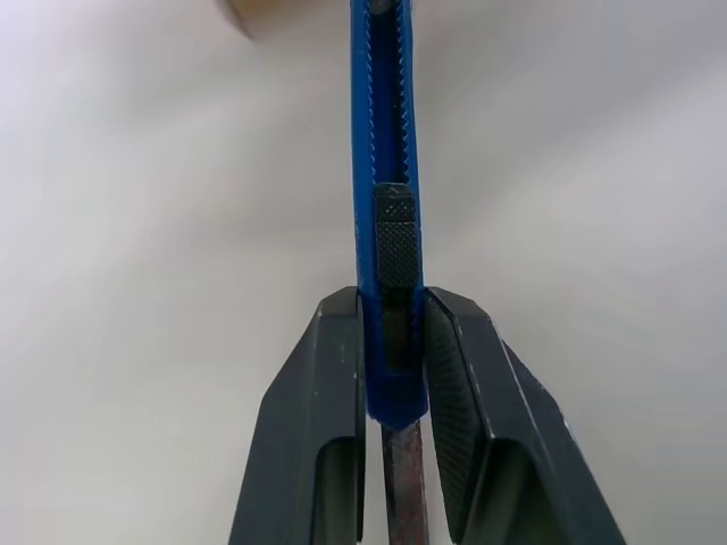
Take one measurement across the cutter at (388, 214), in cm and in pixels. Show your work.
Physical span ≈ 1.4 cm
Edge pixels: (355, 216), (419, 213)
Apparent span = sqrt((419 - 355)^2 + (216 - 213)^2) = 64 px
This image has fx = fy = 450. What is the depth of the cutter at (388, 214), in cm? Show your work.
Distance from the camera = focal length * physical span / apparent span = 450 * 1.4 / 64 = 9.8 cm
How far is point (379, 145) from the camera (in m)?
0.097
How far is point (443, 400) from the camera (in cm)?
7.4
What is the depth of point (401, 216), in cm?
9.2
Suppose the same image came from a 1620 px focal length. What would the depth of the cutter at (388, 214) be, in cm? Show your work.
Distance from the camera = focal length * physical span / apparent span = 1620 * 1.4 / 64 = 35.4 cm
